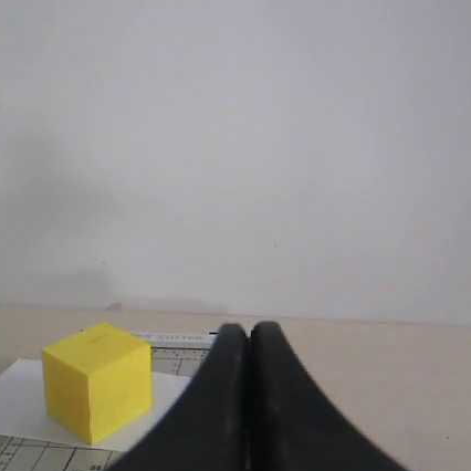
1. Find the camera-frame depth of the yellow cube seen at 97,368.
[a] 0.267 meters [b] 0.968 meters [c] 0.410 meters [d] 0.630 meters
c
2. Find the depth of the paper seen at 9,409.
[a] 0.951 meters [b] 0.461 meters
b
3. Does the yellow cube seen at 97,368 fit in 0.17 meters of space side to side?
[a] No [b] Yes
b
